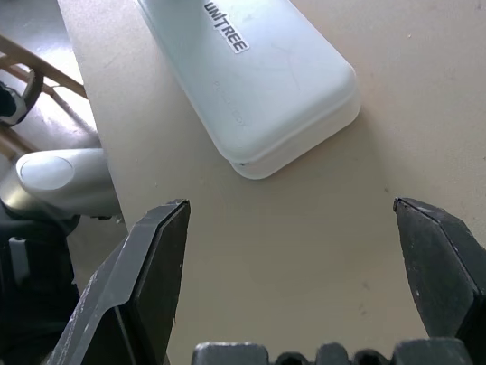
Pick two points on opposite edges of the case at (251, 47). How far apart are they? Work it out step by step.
Actual span ≈ 7.9 cm
Endpoints: (185, 90), (302, 15)
Span in the image = sqrt((302 - 185)^2 + (90 - 15)^2) = 139 px
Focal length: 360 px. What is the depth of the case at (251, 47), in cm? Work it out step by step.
Depth = focal length * actual span / span in the image = 360 * 7.9 / 139 = 20.5 cm
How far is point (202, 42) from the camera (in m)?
0.214
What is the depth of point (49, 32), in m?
1.517
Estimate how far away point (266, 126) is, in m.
0.180
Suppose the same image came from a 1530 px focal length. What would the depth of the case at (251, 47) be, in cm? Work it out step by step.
Depth = focal length * actual span / span in the image = 1530 * 7.9 / 139 = 87.0 cm
